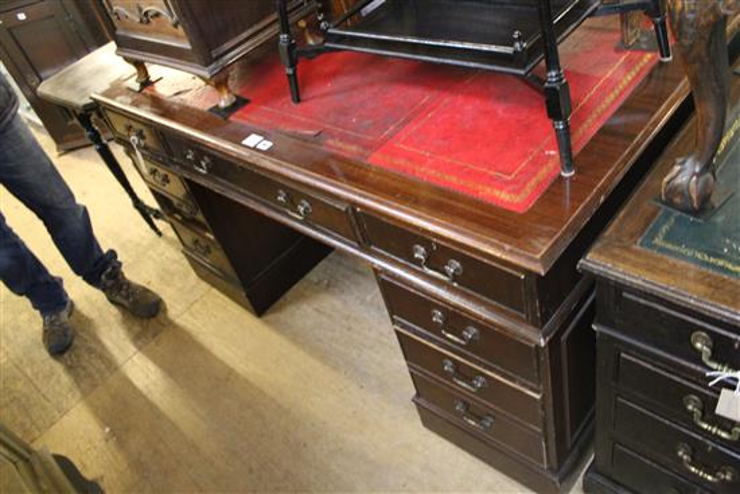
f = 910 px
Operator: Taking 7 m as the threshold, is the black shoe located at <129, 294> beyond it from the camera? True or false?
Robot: false
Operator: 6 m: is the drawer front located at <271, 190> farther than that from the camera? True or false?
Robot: false
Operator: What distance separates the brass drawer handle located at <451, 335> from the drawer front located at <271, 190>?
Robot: 0.59 m
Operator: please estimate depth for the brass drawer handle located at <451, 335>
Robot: 2.16 m
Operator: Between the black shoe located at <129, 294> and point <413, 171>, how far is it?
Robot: 1.58 m
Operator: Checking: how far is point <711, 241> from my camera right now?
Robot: 1.82 m
